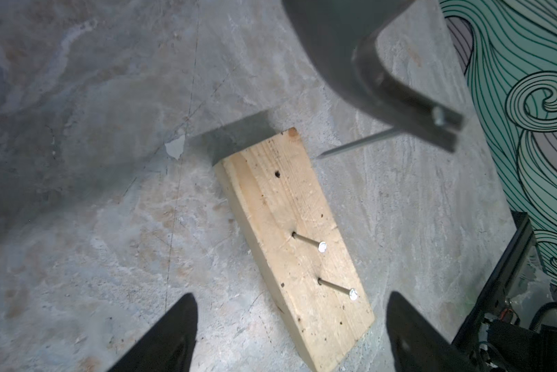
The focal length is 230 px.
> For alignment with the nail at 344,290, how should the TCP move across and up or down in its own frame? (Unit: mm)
42 mm right / 73 mm down
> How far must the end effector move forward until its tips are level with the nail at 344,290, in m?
0.06 m
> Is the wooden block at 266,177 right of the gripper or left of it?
Left
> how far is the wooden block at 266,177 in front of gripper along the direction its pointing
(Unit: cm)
11 cm
